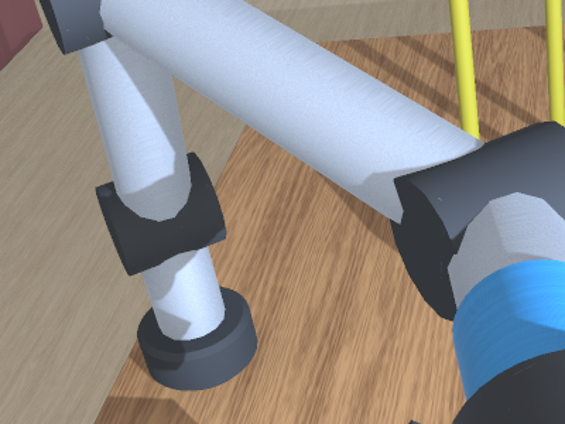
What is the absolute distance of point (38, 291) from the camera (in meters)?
2.15

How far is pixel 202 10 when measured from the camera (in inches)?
18.04

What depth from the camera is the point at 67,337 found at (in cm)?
200.5

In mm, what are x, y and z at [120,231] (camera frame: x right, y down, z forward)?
(-100, 12, 618)

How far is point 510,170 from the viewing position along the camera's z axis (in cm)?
38.8

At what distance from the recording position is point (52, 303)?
6.926ft

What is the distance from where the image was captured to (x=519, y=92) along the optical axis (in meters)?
0.95

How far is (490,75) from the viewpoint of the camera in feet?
3.25

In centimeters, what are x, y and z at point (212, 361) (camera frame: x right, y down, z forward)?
(-4.7, 10.0, 67.6)

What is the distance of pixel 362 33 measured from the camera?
9.663 ft

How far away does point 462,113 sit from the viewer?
72.3 centimetres

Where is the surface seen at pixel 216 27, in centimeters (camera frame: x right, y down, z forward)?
(-2.9, -8.3, 45.3)
